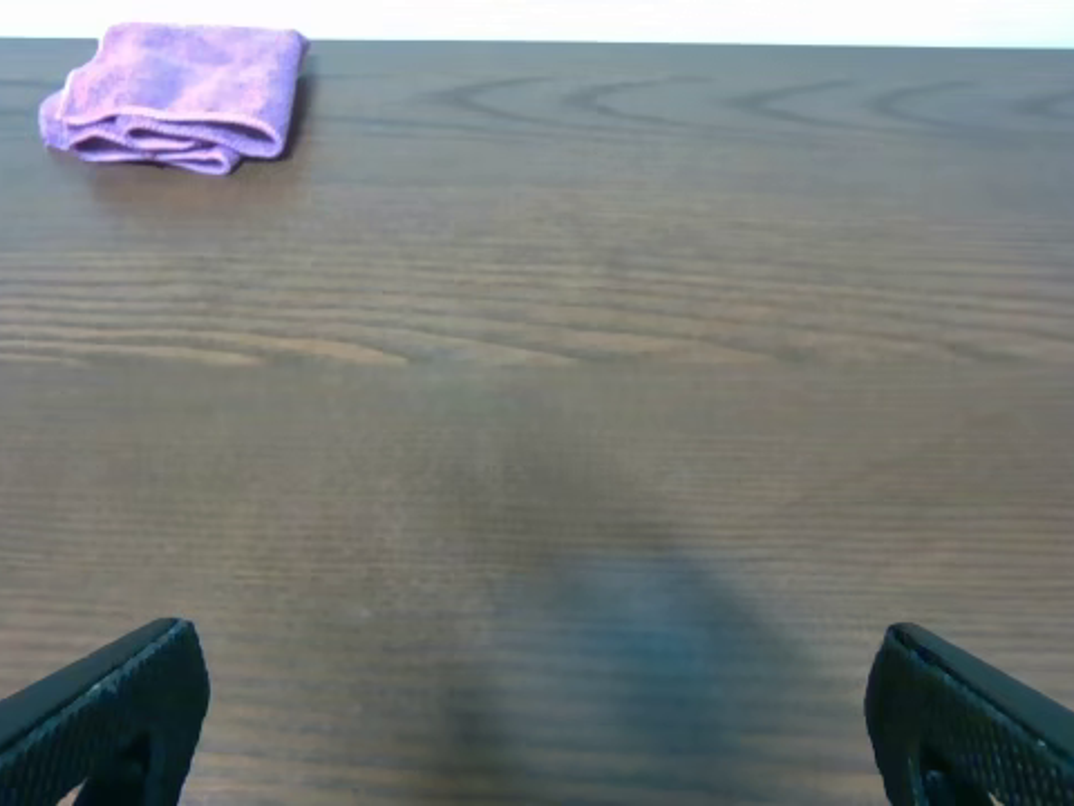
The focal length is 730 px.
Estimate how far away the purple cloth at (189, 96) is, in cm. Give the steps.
Physical size: about 12.5 cm
Edge pixels: (66, 84), (289, 106)
Size in the image = sqrt((289 - 66)^2 + (106 - 84)^2) = 224 px
Distance from the camera = focal length * physical size / size in the image = 730 * 12.5 / 224 = 40.7 cm
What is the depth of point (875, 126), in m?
0.47
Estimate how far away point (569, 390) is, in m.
0.30
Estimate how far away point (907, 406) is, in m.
0.30
